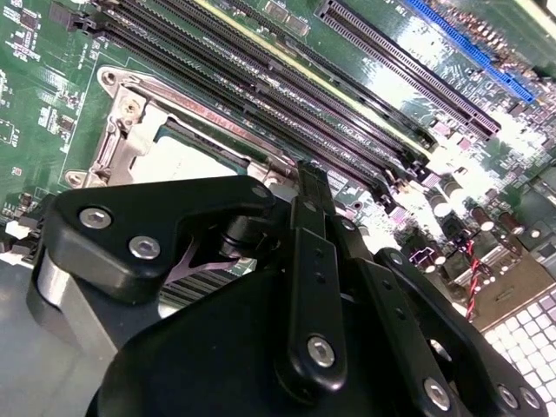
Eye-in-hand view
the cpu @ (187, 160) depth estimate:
15.2 cm
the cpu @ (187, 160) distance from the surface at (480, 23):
11.6 cm
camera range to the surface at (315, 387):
6.0 cm
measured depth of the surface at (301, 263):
8.7 cm
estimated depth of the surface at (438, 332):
10.2 cm
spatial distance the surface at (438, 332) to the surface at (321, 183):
7.2 cm
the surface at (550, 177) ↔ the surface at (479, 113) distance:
5.8 cm
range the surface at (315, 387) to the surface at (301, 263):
3.2 cm
